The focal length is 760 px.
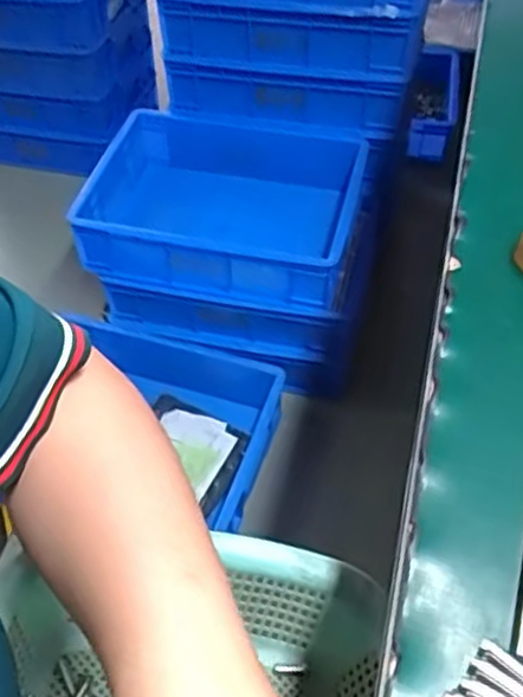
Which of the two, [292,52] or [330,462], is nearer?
[292,52]

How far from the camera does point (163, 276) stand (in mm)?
1136

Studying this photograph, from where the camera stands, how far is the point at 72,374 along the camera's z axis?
1.014 ft

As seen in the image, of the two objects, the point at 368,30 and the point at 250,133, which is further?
the point at 250,133

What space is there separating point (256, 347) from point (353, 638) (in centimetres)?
78.4

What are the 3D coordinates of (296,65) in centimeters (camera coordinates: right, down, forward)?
(5.4, -43.9, 115.8)

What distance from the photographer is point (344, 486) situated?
49.91 inches

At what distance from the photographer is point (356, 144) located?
1.201 meters

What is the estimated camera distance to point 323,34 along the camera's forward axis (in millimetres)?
1106

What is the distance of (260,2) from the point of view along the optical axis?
1090 mm

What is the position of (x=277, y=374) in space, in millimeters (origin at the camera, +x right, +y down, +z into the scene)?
(24, 39, 1177)

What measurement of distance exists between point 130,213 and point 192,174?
214 mm

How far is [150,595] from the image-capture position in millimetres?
251

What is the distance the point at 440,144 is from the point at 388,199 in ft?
0.580

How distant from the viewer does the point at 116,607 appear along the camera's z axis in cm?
24.9

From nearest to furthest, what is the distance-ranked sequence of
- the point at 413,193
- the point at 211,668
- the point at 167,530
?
the point at 211,668 < the point at 167,530 < the point at 413,193

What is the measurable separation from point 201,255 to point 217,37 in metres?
0.351

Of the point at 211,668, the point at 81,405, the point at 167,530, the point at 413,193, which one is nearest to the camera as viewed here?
the point at 211,668

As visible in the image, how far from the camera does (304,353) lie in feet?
3.888

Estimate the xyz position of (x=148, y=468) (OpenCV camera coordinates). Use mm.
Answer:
(-44, 46, 294)

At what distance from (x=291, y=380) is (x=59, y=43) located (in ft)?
2.578

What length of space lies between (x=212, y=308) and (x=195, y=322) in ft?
0.152

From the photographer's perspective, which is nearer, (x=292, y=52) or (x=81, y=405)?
(x=81, y=405)
